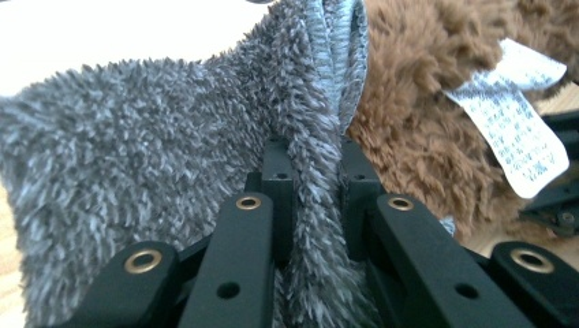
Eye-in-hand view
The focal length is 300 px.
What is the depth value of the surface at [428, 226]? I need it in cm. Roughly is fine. Roughly 7 cm.
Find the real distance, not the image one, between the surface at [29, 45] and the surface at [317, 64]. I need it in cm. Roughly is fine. I'd say 30 cm.
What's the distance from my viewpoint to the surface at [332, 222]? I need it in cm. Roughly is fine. It's about 9 cm away.
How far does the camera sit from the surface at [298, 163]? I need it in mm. I'd estimate 93 mm.
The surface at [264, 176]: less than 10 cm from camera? yes
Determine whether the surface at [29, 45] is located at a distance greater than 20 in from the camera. no
